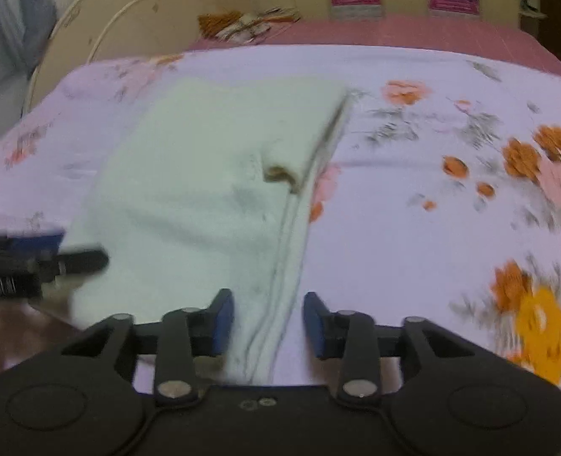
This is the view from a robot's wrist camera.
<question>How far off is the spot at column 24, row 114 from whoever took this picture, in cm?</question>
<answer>83.3</answer>
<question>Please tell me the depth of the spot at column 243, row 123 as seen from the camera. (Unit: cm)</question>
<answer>22.9</answer>
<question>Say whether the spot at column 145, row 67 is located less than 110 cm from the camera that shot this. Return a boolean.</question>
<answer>true</answer>
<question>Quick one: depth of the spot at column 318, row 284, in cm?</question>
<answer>15.8</answer>
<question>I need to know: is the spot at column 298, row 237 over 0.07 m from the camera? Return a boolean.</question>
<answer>true</answer>
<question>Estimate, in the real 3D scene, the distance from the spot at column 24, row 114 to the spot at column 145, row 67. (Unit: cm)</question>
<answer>80.6</answer>
